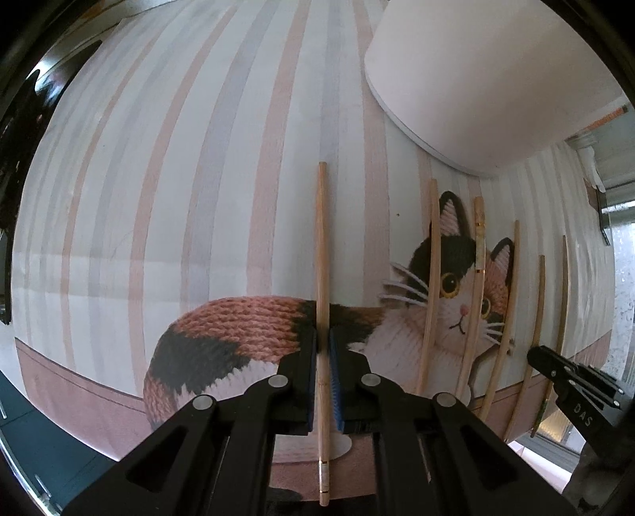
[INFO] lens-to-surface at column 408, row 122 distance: 12.7 cm
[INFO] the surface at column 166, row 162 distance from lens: 12.0 cm
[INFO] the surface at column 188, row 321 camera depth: 11.8 cm
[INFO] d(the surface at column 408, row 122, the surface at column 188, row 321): 17.8 cm
